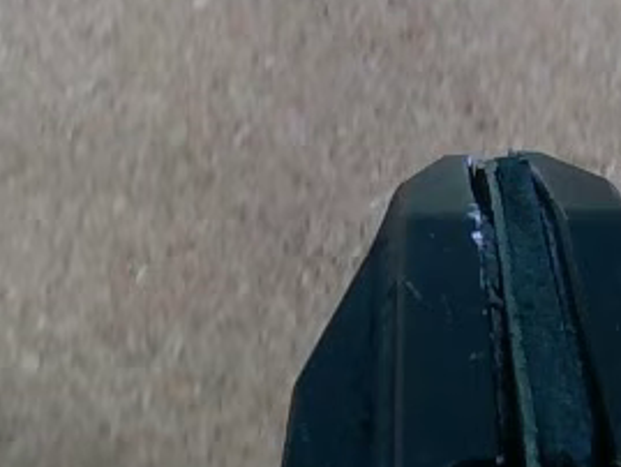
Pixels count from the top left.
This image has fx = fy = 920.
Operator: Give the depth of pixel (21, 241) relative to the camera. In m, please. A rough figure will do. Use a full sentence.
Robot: The photo places pixel (21, 241) at a depth of 0.17 meters.
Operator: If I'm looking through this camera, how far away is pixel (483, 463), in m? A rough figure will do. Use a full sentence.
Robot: The depth of pixel (483, 463) is 0.06 meters.
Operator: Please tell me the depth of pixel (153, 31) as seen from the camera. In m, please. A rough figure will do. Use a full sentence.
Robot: Seen from the camera, pixel (153, 31) lies at a depth of 0.20 meters.
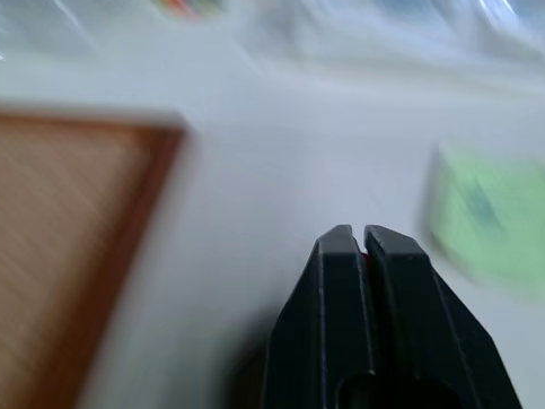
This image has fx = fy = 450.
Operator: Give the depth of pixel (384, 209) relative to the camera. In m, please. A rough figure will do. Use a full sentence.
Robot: The photo places pixel (384, 209) at a depth of 0.20 meters.
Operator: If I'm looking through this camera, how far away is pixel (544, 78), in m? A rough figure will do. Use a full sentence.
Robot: The depth of pixel (544, 78) is 0.28 meters.
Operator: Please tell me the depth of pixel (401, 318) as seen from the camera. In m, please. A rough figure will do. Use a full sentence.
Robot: Seen from the camera, pixel (401, 318) lies at a depth of 0.06 meters.
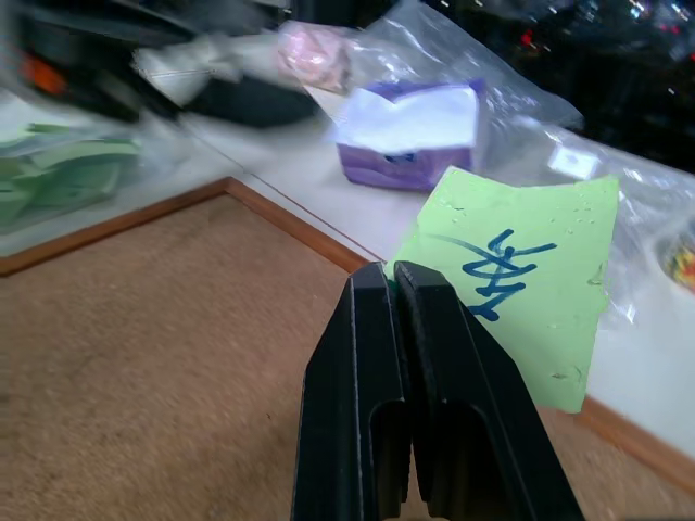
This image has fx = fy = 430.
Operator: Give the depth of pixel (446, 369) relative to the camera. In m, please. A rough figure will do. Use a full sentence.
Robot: The photo places pixel (446, 369) at a depth of 0.06 meters.
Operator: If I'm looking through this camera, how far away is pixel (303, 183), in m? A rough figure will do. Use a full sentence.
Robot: The depth of pixel (303, 183) is 0.39 meters.
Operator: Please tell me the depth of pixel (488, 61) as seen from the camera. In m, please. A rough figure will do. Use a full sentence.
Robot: Seen from the camera, pixel (488, 61) lies at a depth of 0.50 meters.
